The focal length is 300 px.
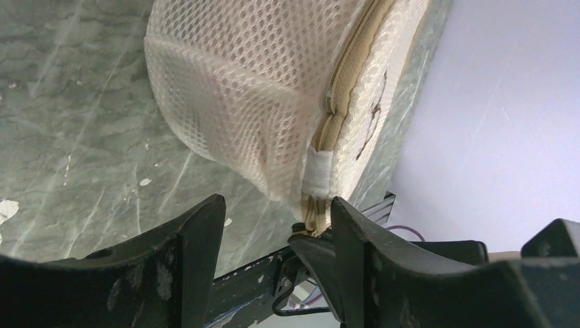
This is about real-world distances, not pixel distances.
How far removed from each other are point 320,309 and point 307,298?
4.9 cm

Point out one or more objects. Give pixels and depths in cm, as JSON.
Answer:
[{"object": "zip", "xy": [343, 89], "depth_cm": 11.8}]

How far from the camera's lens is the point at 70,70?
0.164 m

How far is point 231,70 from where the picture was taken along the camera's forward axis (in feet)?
0.449

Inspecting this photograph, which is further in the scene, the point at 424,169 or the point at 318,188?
the point at 424,169

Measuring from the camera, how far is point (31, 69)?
5.99 inches

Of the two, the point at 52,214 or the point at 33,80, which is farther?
the point at 52,214

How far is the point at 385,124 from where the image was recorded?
498 millimetres

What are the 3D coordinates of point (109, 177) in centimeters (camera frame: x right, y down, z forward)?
(-12.4, 0.8, 20.1)

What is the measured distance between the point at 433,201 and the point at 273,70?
601 mm

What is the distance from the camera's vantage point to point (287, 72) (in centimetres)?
12.9

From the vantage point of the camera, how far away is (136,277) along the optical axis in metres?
0.065

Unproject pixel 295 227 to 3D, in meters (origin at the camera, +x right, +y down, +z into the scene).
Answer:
(0.004, 0.042, 0.199)

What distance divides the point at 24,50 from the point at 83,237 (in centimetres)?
12.3

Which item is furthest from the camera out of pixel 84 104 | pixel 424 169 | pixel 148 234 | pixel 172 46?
pixel 424 169

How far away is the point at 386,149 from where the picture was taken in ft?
1.790

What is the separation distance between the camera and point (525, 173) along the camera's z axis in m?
0.515

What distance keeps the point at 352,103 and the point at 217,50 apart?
6.8cm
